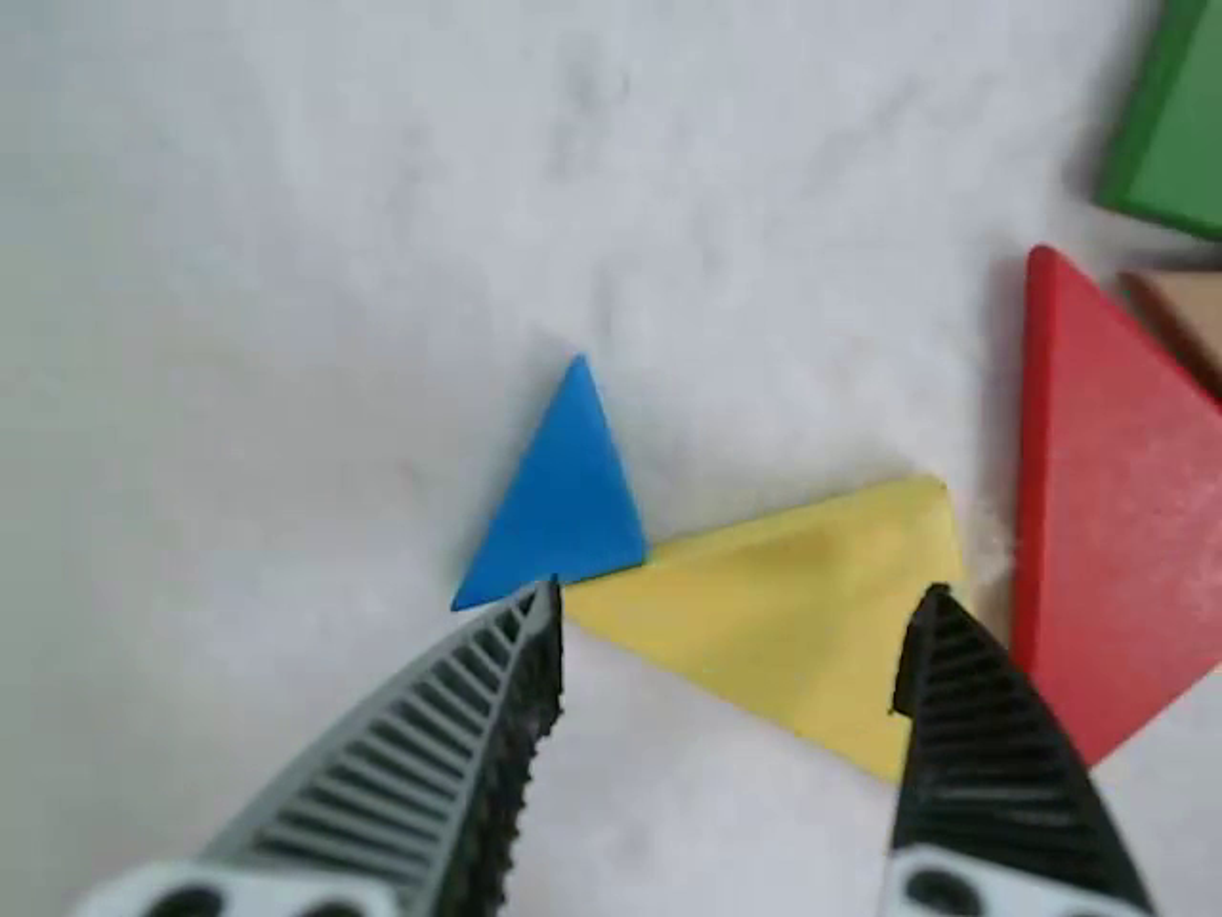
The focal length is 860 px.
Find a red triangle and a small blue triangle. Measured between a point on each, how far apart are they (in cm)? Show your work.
Red triangle: at (1117, 556), depth ≈ 13.2 cm
Small blue triangle: at (560, 497), depth ≈ 13.6 cm
Gap in the image plane ≈ 8.5 cm
Depth gap = 13.6 − 13.2 = 0.4 cm
Straight-line distance = √(gap in the image plane² + depth gap²) = √(8.5² + 0.4²) = 8.5 cm
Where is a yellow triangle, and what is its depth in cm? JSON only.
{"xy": [791, 583], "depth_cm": 13.8}
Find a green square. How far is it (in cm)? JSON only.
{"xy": [1169, 115], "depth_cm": 11.4}
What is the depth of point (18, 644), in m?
0.155
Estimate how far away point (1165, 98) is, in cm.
11.5
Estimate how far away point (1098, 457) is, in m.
0.128
